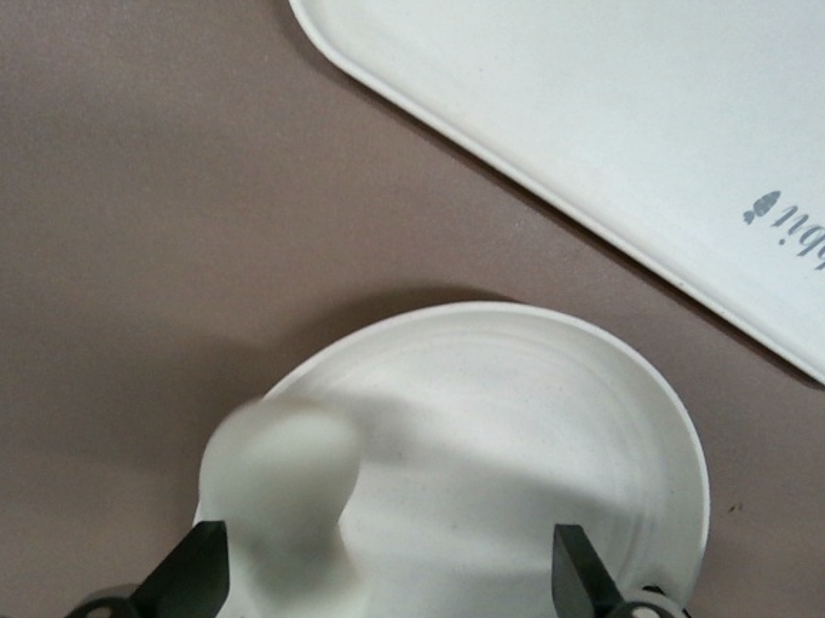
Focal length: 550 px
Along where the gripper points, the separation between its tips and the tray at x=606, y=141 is 4 cm.
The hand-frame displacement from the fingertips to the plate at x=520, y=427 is 5 cm right, 3 cm up and 5 cm forward.
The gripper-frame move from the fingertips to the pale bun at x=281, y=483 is 4 cm left, 2 cm up and 1 cm forward.
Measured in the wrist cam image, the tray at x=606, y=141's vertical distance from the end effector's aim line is 13 cm up.
